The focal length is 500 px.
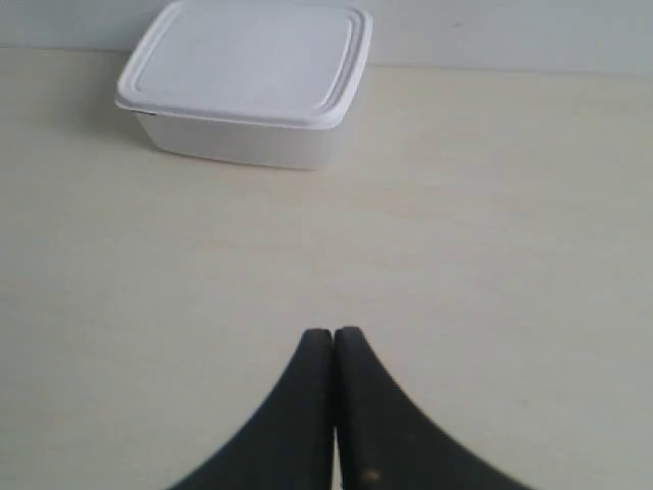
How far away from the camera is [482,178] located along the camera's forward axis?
383 millimetres

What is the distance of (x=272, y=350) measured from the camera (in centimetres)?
33.3

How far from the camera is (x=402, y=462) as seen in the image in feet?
0.22

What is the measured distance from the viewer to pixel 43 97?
20.28 inches

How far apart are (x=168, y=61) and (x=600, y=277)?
359 mm

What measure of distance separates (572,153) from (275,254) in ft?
0.78

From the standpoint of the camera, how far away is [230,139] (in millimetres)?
397

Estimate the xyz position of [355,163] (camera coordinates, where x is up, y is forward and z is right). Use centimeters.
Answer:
(5.0, 40.8, 2.5)

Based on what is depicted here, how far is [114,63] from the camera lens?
528 mm

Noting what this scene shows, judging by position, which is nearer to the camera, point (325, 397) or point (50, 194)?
point (325, 397)

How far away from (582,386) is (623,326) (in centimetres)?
4.8

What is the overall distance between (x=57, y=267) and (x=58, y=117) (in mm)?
177

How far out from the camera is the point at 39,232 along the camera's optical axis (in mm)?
418

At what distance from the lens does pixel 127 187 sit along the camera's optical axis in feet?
1.42

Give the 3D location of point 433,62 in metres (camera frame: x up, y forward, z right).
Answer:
(0.144, 0.446, 0.095)

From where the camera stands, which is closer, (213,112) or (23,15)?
(213,112)

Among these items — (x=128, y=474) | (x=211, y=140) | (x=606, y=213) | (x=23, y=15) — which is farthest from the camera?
(x=23, y=15)

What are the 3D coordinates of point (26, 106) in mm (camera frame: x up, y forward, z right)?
(120, 511, -301)

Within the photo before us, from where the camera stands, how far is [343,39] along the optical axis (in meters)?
0.40

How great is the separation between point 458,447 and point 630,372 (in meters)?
0.28

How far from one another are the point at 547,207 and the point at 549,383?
0.13 metres

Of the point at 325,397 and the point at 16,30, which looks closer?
the point at 325,397

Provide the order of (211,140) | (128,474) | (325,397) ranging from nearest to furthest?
(325,397), (128,474), (211,140)
